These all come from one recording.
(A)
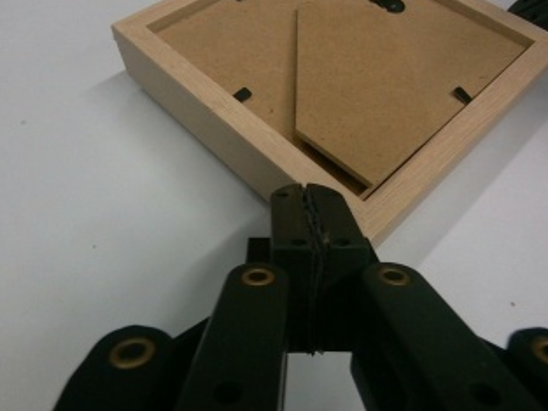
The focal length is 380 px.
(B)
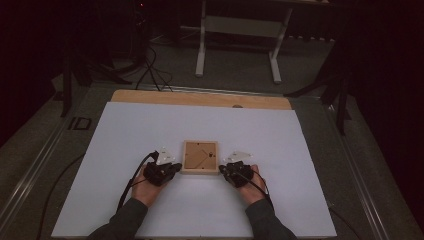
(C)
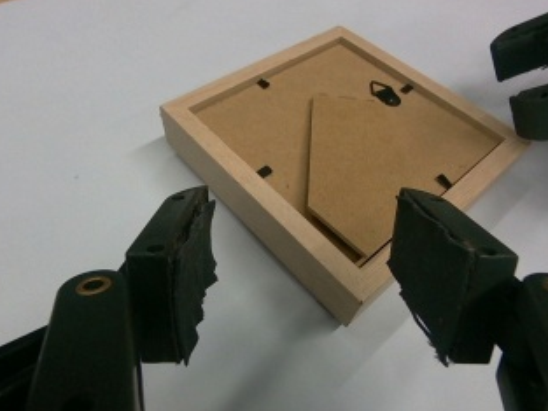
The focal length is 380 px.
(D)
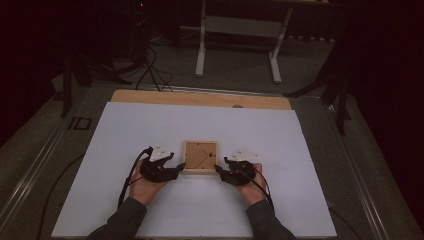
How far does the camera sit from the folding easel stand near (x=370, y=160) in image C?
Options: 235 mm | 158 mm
158 mm
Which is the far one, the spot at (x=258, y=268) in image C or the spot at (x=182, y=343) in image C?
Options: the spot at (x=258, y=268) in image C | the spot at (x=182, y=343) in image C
the spot at (x=258, y=268) in image C
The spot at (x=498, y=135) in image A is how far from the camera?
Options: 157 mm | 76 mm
157 mm
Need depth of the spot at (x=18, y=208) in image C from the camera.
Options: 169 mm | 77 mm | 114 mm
169 mm
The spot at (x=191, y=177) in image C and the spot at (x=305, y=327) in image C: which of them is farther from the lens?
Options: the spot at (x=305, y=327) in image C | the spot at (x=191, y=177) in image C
the spot at (x=191, y=177) in image C
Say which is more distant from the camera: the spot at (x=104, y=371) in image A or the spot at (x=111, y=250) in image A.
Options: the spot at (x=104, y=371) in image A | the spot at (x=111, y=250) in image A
the spot at (x=111, y=250) in image A
